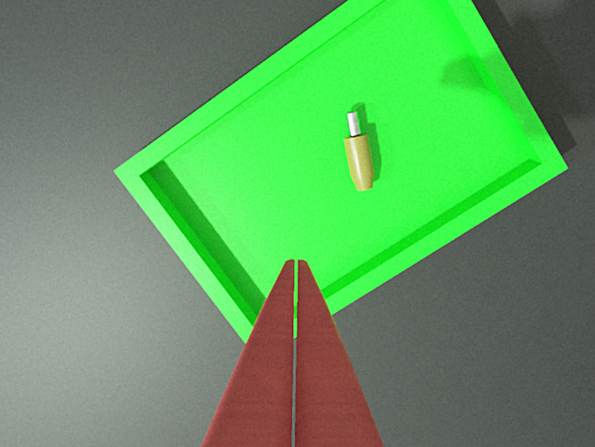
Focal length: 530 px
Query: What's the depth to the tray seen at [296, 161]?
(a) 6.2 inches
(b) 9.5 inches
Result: b
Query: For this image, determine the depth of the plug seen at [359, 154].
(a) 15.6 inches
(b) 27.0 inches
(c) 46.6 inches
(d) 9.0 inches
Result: d
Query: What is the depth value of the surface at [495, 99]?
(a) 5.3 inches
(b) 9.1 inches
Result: b
